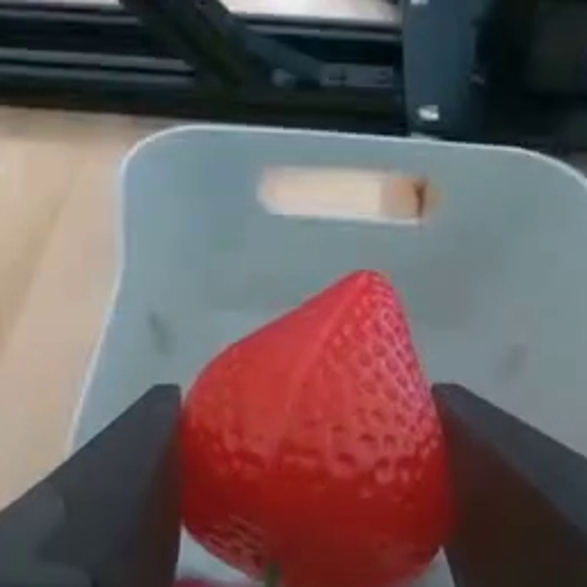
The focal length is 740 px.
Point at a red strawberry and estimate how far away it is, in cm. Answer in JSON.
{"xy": [316, 471], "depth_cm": 8.6}
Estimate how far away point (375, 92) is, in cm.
35.4
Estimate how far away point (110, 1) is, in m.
0.445
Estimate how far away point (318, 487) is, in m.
0.086
